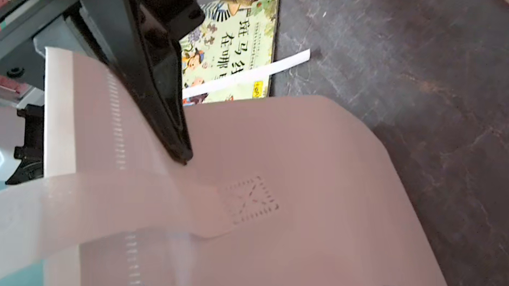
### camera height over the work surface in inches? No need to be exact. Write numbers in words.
fourteen inches

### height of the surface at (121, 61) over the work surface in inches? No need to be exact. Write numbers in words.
ten inches

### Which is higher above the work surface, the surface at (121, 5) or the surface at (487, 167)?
the surface at (121, 5)

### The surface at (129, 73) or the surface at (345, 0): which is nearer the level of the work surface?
the surface at (345, 0)

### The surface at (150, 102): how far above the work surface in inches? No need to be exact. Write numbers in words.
ten inches

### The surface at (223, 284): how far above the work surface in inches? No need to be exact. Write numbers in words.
nine inches

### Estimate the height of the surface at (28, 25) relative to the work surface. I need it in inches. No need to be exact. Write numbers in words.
eleven inches

